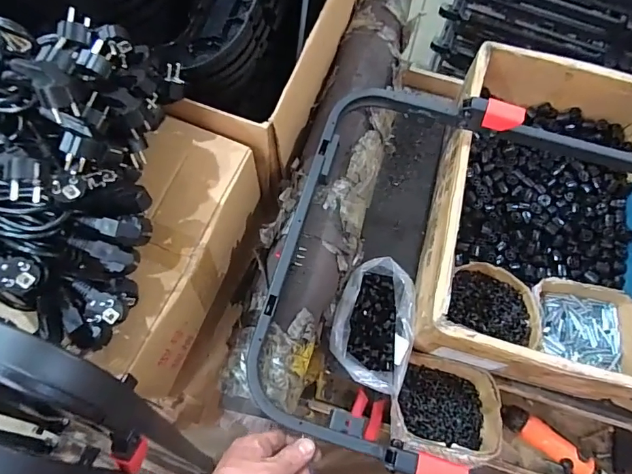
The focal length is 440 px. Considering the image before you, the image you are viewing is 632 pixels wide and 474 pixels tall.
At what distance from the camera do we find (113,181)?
51.0cm

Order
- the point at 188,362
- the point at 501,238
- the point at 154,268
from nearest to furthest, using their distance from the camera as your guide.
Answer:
the point at 154,268, the point at 188,362, the point at 501,238

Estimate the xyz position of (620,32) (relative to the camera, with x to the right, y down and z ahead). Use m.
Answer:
(0.901, -0.604, 1.279)

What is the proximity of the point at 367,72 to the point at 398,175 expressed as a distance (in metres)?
0.23

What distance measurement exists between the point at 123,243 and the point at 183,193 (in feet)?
0.37

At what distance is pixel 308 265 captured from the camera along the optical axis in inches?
23.65

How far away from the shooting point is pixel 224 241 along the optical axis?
61.5cm

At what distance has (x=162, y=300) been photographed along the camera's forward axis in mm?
518

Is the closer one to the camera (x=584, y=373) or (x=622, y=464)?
(x=584, y=373)

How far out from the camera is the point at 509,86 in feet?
2.65

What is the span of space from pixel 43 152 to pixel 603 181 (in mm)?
878

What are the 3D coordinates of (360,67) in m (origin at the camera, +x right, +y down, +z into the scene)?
(0.074, -0.281, 0.723)

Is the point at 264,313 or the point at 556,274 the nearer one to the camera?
the point at 264,313

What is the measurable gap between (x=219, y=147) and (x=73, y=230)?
0.662 ft

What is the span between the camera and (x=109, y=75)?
466 mm

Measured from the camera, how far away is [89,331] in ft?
1.49

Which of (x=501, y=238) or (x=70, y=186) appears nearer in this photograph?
(x=70, y=186)

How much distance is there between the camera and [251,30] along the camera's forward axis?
576 mm

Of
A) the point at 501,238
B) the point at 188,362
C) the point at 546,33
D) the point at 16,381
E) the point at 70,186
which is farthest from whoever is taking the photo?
the point at 546,33

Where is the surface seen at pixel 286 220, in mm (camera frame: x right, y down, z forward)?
(-41, -23, 621)

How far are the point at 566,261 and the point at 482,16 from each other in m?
0.98

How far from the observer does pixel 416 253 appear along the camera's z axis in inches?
32.05

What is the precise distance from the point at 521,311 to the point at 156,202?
0.57 m
